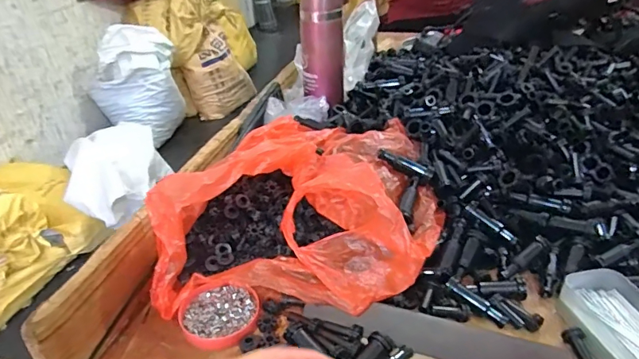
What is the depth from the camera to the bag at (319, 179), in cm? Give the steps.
Edges: (147, 214), (443, 214)
True size across the line of sight ≈ 33.7 cm
Apparent size = 443 - 147 = 296 px
Focal length ≈ 460 px
Depth = focal length · true size / apparent size = 460 · 33.7 / 296 = 52.4 cm
